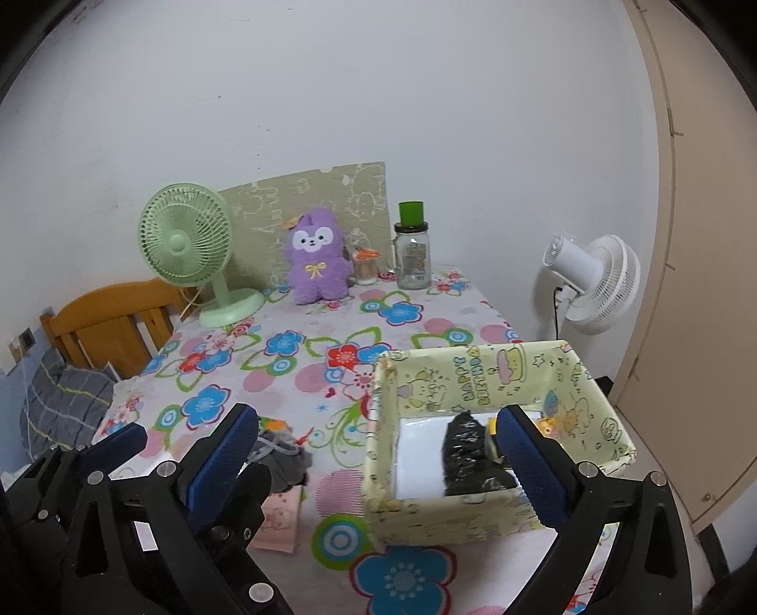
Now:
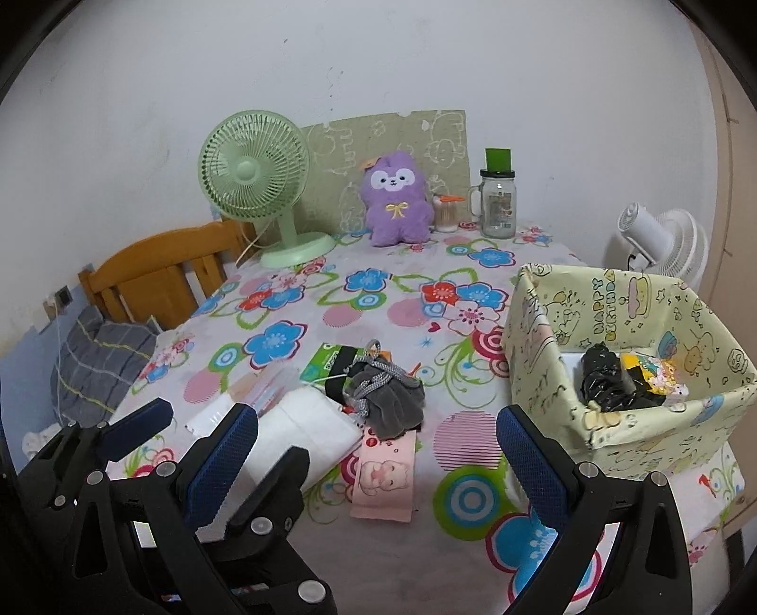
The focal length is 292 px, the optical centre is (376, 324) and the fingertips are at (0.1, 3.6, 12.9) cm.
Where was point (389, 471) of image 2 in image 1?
[278, 516]
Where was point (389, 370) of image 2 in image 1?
[271, 444]
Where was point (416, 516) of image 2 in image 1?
[298, 549]
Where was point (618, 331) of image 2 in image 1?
[491, 396]
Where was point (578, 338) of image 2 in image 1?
[449, 405]
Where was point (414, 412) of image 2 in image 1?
[294, 473]
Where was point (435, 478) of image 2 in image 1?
[314, 522]
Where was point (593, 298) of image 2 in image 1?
[456, 373]
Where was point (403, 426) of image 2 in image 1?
[287, 483]
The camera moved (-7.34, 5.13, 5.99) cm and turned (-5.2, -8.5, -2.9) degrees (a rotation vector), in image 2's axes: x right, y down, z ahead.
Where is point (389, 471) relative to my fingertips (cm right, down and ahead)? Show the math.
Same point in image 1: (278, 516)
Lens distortion: too large to triangulate
Depth by eye ≈ 18.4 cm
Right of the camera ≈ 0.9 cm
Down from the camera ≈ 10.2 cm
Offset = (right, down, depth) - fingertips = (0.9, 10.2, 18.4) - (0.1, 3.6, 12.9) = (0.8, 6.6, 5.5) cm
Between the fingers? no
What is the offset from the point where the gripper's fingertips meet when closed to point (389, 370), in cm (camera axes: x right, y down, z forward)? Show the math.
Same point in image 1: (271, 444)
Lens distortion: too large to triangulate
Depth by eye ≈ 20.0 cm
Right of the camera = (x - centre x) · depth / focal length = (389 - 376) · 20.0 / 292 = 0.9 cm
Down from the camera = (y - centre y) · depth / focal length = (370 - 324) · 20.0 / 292 = 3.2 cm
Offset = (right, down, depth) - fingertips = (0.9, 3.2, 20.0) - (0.1, 3.6, 12.9) = (0.8, -0.4, 7.1) cm
Between the fingers? no
